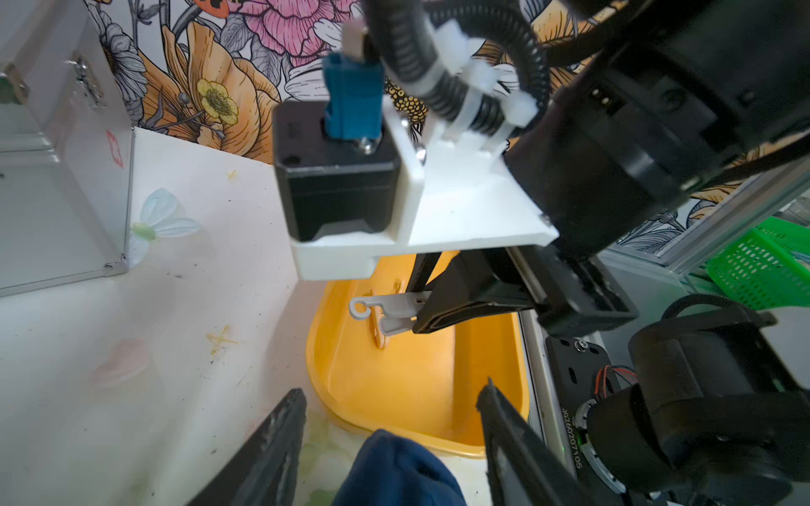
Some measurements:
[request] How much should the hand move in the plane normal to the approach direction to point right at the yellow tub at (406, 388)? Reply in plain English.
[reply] The in-plane displacement from the gripper axis to the yellow tub at (406, 388) amounts to 0.9 centimetres to the right and 13.4 centimetres down.
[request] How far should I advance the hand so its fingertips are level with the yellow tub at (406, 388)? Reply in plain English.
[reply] Around 10.9 centimetres forward.
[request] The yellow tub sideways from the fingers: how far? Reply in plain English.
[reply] 0.9 centimetres to the right to line up with the yellow tub.
